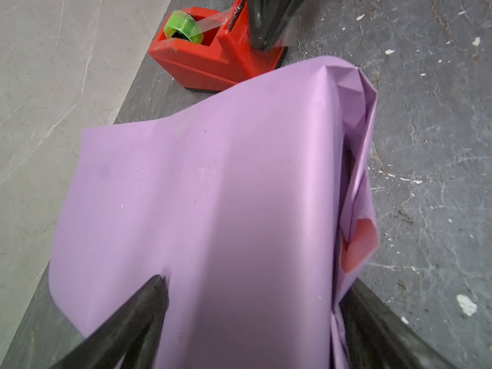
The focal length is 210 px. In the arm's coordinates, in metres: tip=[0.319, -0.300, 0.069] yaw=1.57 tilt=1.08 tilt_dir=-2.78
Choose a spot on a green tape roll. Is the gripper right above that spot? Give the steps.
Green tape roll: pixel (180, 23)
Spot straight below the gripper: (251, 292)
Gap right in the image ≈ -0.072 m
Gap up in the image ≈ 0.232 m
Image right, in the arm's axes = (cos(yaw), sin(yaw)) = (cos(1.57), sin(1.57)) = (0.001, 1.000)
Image up, in the arm's axes = (-sin(yaw), cos(yaw)) = (-1.000, 0.001)
Move = gap right × image right + gap up × image up = -0.072 × (0.001, 1.000) + 0.232 × (-1.000, 0.001) = (-0.232, -0.072) m
New position = tip + move = (0.319, -0.300) + (-0.232, -0.072) = (0.087, -0.372) m
Length of the move = √((-0.232)² + (-0.072)²) = 0.243 m
Lined up (within 0.02 m)? 0.243 ≥ 0.02, so no
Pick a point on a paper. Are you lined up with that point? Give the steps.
Paper: pixel (206, 193)
Spot straight below the gripper: (251, 292)
Gap right in the image ≈ -0.010 m
Gap up in the image ≈ 0.039 m
Image right, in the arm's axes = (cos(yaw), sin(yaw)) = (cos(1.57), sin(1.57)) = (0.001, 1.000)
Image up, in the arm's axes = (-sin(yaw), cos(yaw)) = (-1.000, 0.001)
Move = gap right × image right + gap up × image up = -0.010 × (0.001, 1.000) + 0.039 × (-1.000, 0.001) = (-0.039, -0.010) m
New position = tip + move = (0.319, -0.300) + (-0.039, -0.010) = (0.280, -0.310) m
Length of the move = √((-0.039)² + (-0.010)²) = 0.040 m
Lined up (within 0.02 m)? 0.040 ≥ 0.02, so no
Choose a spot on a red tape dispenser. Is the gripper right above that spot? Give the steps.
Red tape dispenser: pixel (201, 48)
Spot straight below the gripper: (251, 292)
Gap right in the image ≈ -0.056 m
Gap up in the image ≈ 0.202 m
Image right, in the arm's axes = (cos(yaw), sin(yaw)) = (cos(1.57), sin(1.57)) = (0.001, 1.000)
Image up, in the arm's axes = (-sin(yaw), cos(yaw)) = (-1.000, 0.001)
Move = gap right × image right + gap up × image up = -0.056 × (0.001, 1.000) + 0.202 × (-1.000, 0.001) = (-0.202, -0.056) m
New position = tip + move = (0.319, -0.300) + (-0.202, -0.056) = (0.117, -0.356) m
Length of the move = √((-0.202)² + (-0.056)²) = 0.210 m
Lined up (within 0.02 m)? 0.210 ≥ 0.02, so no
